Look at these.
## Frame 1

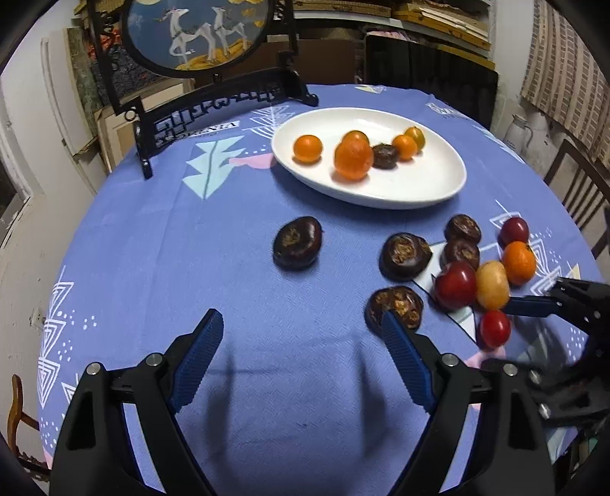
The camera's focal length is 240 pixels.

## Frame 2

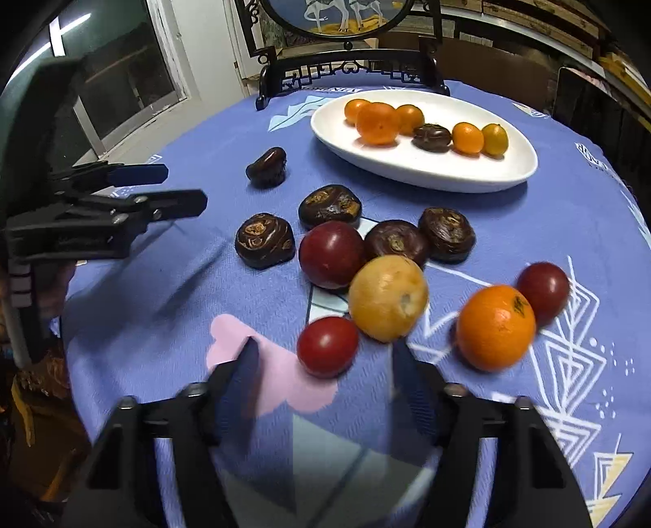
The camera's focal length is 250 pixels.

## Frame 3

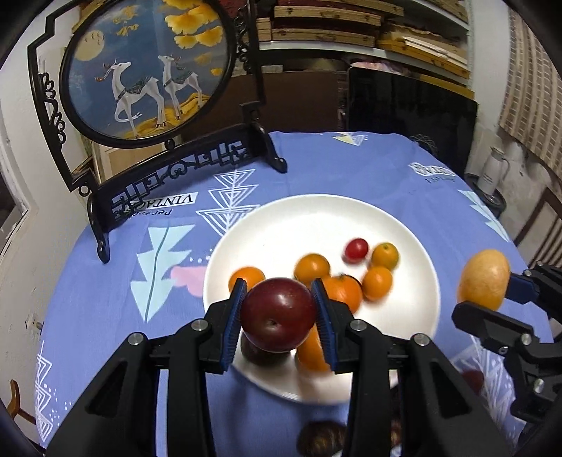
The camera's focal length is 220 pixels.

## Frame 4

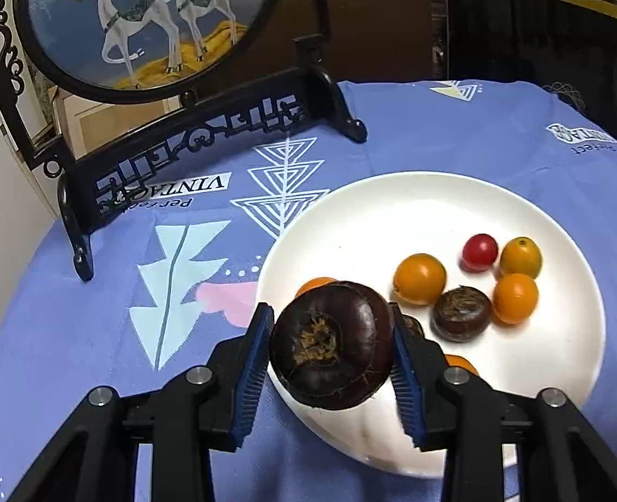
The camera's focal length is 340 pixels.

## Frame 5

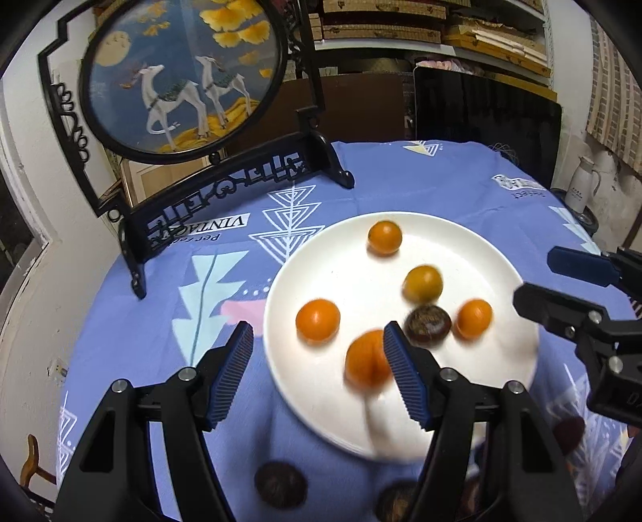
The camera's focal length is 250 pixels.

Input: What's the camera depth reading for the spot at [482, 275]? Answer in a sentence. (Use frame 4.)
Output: The camera is 24.1cm from the spot at [482, 275].
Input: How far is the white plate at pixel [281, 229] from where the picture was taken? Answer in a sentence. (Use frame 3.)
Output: The white plate at pixel [281, 229] sits about 28.5cm away.
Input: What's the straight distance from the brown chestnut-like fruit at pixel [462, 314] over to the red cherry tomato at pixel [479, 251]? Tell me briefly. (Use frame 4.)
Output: Somewhere around 6.0cm.
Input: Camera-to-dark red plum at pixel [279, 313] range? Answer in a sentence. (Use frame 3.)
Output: It's roughly 9.0cm from the lens.
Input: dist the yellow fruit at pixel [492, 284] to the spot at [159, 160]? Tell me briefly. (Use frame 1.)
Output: Looks like 49.6cm.
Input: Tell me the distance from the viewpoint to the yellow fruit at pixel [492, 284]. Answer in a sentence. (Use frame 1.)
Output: I'd estimate 13.9cm.
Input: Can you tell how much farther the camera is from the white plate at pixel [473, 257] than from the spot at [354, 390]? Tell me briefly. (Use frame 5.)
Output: Something like 6.1cm.
